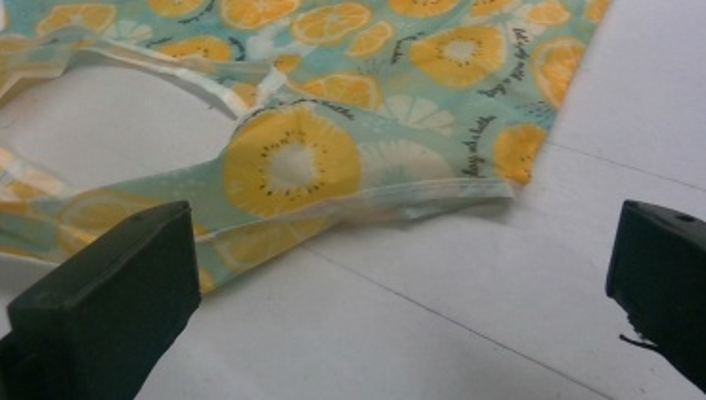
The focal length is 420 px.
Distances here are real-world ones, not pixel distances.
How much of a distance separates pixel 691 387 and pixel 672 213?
0.077m

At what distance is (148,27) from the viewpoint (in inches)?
10.62

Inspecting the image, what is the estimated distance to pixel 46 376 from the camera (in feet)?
0.184

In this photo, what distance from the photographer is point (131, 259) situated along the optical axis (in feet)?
0.218

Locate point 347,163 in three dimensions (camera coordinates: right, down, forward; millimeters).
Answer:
(-2, -13, 146)

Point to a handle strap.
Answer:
[102, 219]

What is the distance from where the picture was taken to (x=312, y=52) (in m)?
0.232

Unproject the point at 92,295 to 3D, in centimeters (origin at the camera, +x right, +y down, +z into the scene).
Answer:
(-3.6, 1.3, 5.8)

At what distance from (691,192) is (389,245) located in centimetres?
11.9

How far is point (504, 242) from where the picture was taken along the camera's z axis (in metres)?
0.154

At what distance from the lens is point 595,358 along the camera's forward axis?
0.128 meters

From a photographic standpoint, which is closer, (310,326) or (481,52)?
(310,326)

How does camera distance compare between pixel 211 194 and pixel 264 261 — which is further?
pixel 264 261

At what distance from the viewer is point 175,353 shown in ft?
0.477

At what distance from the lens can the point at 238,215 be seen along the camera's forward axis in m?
0.140

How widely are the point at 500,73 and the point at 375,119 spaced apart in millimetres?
73

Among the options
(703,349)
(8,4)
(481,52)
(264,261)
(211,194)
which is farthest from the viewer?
(8,4)

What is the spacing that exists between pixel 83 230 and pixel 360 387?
4.20 inches
